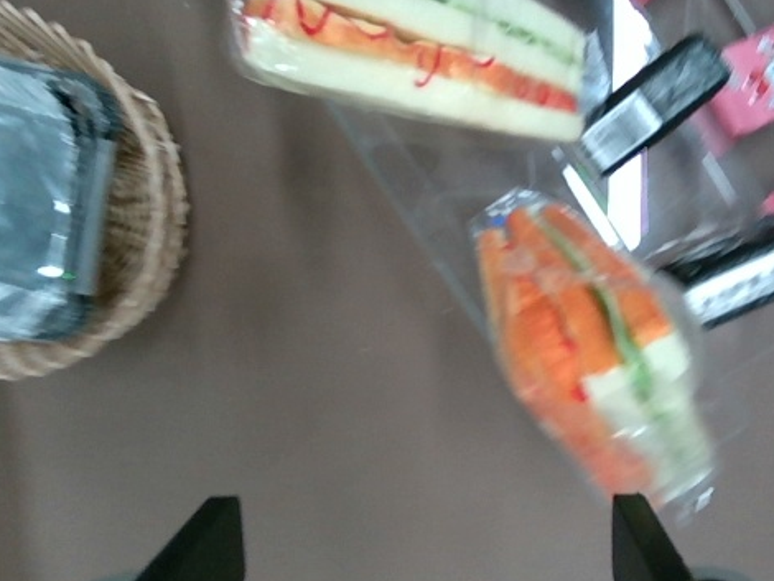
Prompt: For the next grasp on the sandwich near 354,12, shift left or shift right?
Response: left

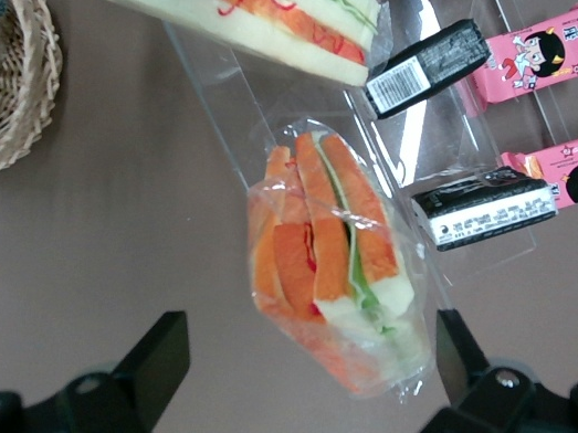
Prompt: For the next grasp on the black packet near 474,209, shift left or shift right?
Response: right

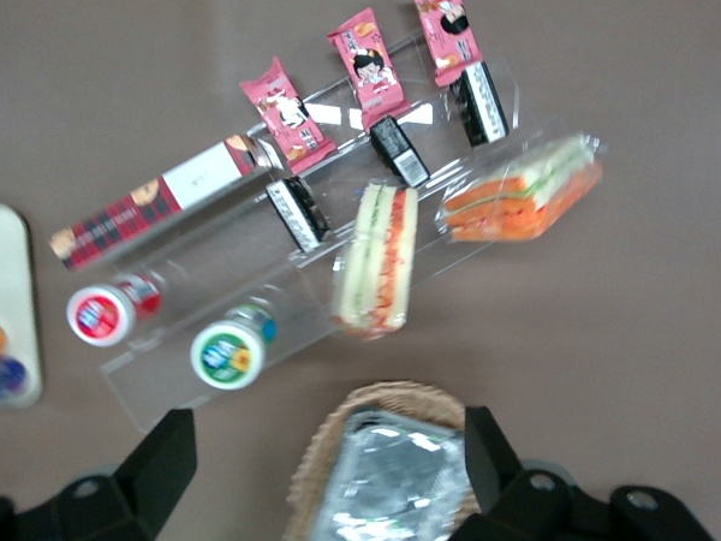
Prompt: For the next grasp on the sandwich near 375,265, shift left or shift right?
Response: right

